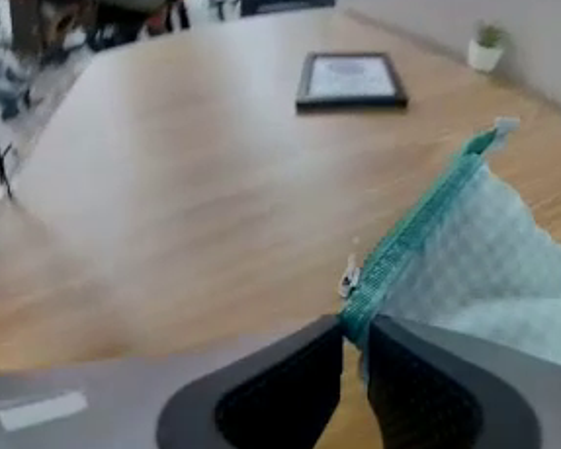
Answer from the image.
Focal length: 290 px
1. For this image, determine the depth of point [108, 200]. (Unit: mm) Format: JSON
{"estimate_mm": 312}
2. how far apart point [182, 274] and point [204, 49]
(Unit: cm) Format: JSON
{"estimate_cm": 59.1}
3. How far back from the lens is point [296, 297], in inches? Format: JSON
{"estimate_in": 8.2}
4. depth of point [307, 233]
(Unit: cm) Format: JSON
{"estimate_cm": 24.3}
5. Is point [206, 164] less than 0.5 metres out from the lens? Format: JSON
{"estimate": true}
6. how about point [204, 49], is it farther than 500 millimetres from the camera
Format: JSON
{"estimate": true}
